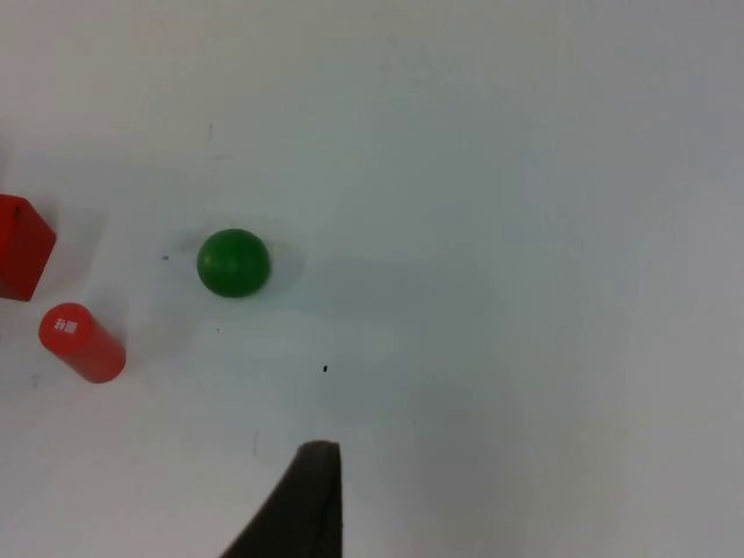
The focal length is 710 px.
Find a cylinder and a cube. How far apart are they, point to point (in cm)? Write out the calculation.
Cylinder: at (80, 342), depth ≈ 38.5 cm
Cube: at (23, 247), depth ≈ 44.3 cm
Offset in the image plane ≈ 8.1 cm
Depth offset = 44.3 - 38.5 = 5.8 cm
Straight-line distance = √(offset in the image plane² + depth offset²) = √(8.1² + 5.8²) = 10.0 cm
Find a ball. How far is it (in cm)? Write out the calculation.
Pixel: (234, 262)
Edges: (197, 263), (271, 263)
Size in pixels = 271 - 197 = 74 px
True size ≈ 4.5 cm
Depth = focal length × true size / size in pixels = 710 × 4.5 / 74 = 43.2 cm
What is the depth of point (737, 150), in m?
0.512
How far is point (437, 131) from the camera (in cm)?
51.9
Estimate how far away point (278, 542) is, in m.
0.083
